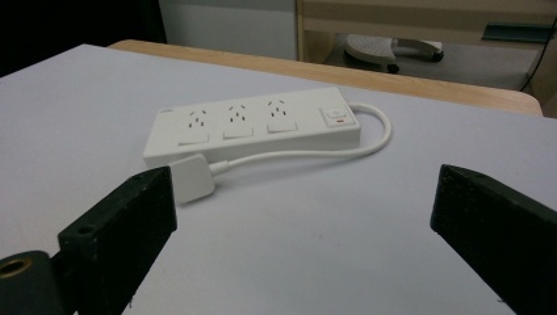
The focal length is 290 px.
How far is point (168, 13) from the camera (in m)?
1.691
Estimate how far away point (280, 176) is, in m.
0.269
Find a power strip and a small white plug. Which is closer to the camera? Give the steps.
Power strip: pixel (296, 121), depth ≈ 29.2 cm
Small white plug: pixel (192, 176), depth ≈ 24.3 cm
Compare the depths: 24.3 < 29.2
Closer: small white plug
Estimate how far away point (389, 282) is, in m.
0.188
